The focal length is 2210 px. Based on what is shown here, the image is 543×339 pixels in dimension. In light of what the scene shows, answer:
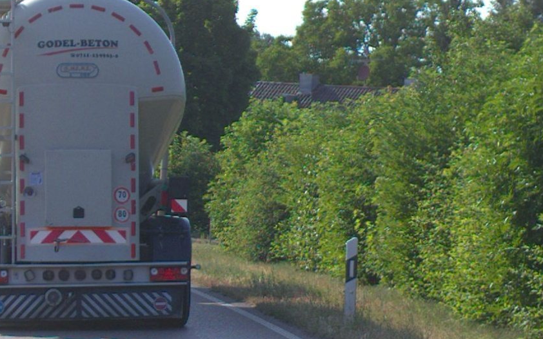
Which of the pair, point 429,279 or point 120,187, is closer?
point 120,187

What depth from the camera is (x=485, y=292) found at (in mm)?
26267

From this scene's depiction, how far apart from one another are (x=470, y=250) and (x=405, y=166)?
20.5ft

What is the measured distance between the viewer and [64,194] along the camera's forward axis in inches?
939

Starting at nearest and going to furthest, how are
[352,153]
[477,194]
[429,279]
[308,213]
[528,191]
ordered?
[528,191] < [477,194] < [429,279] < [352,153] < [308,213]

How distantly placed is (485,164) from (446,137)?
110 inches

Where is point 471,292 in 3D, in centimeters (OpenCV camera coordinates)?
(246, 151, 2725)

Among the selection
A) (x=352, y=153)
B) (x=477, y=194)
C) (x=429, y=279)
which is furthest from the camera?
(x=352, y=153)

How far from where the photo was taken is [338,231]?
129ft

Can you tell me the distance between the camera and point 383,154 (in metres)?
36.4

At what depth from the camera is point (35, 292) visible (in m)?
23.8

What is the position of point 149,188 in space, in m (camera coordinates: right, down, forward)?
(-1.33, 0.20, 23.94)

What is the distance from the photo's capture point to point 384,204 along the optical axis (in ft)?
120

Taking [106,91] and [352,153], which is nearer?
[106,91]

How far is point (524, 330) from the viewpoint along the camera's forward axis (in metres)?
24.6

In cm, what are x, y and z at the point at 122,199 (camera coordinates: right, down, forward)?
(-161, 32, 2379)

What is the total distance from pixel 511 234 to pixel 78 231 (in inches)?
183

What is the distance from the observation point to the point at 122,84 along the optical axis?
24053 mm

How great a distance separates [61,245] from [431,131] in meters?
8.01

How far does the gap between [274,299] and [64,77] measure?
7.03m

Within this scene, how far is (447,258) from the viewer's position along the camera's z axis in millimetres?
28282

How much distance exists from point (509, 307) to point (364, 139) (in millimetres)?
13763

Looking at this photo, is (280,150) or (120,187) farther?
(280,150)
